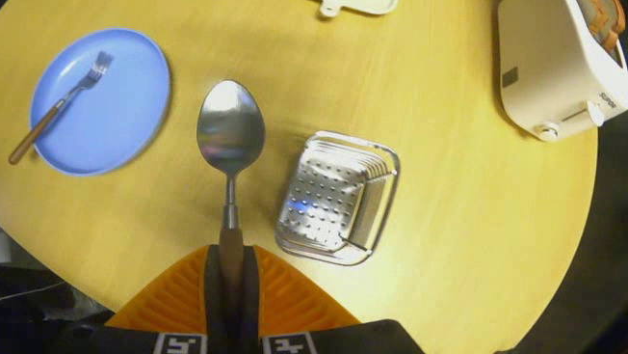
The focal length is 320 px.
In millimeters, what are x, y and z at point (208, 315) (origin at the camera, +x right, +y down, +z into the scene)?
(-29, 51, 87)

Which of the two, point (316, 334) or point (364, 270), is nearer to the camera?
point (316, 334)

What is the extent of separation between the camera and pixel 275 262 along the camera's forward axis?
5.14 inches

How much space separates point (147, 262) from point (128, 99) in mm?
212

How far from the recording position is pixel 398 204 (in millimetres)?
310

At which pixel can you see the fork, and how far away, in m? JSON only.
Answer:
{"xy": [62, 105], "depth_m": 0.282}

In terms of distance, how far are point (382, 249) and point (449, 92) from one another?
0.690 ft

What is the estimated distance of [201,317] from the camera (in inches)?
3.39

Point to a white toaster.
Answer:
(560,52)

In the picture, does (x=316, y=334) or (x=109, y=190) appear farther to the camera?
(x=109, y=190)

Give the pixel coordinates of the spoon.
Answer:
[230,139]

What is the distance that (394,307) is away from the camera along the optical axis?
11.61 inches

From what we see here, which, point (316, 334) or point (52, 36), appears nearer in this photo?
point (316, 334)

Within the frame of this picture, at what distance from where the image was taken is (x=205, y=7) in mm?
333

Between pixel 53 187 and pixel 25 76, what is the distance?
21.9cm

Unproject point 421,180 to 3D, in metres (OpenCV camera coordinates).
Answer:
(0.112, 0.008, 0.316)

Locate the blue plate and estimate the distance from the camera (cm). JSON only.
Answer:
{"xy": [117, 105], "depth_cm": 30.1}

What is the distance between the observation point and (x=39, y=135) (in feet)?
0.869

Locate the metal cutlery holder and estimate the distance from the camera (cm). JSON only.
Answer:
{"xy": [338, 197], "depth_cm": 29.1}

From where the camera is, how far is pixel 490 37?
1.176 ft

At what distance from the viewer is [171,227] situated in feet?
0.962

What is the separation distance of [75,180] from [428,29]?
48.6 cm
